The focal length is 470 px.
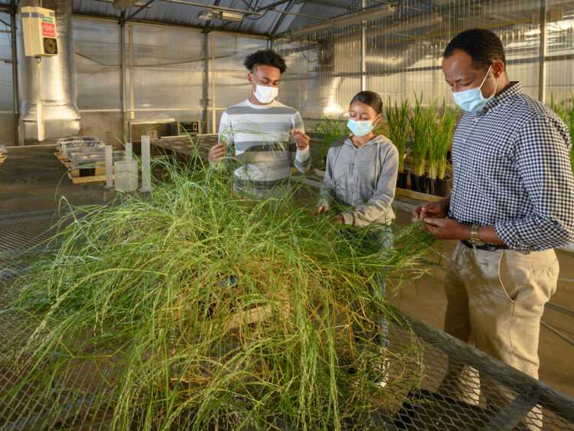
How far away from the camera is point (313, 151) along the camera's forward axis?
4.04 metres

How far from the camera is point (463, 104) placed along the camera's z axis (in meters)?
1.31

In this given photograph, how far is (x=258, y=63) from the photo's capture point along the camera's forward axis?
2071mm

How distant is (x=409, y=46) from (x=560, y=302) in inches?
199

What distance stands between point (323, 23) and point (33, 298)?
7144mm

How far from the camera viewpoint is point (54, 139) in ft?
21.9

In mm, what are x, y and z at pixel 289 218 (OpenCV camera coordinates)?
(6, 7, 1028)

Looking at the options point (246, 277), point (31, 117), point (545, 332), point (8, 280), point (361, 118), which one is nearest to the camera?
point (246, 277)

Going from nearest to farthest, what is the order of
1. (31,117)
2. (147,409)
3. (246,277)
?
(147,409), (246,277), (31,117)

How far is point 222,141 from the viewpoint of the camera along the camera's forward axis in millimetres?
1793

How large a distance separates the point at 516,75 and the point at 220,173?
18.6 feet

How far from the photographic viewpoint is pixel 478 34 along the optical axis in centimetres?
121

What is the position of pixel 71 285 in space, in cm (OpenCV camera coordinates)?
(-44, 14, 95)

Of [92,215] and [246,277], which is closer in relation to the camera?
[246,277]

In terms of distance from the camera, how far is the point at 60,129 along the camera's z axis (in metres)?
6.66

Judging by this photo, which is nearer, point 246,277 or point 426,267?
point 246,277

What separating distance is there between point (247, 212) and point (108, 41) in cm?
980

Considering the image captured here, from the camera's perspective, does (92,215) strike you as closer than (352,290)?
No

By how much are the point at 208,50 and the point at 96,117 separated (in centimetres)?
295

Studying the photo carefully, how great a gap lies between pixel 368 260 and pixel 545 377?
6.15 ft

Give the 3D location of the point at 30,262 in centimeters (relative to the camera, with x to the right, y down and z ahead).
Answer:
(-69, 13, 127)

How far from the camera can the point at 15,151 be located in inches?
161

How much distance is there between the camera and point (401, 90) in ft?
24.4
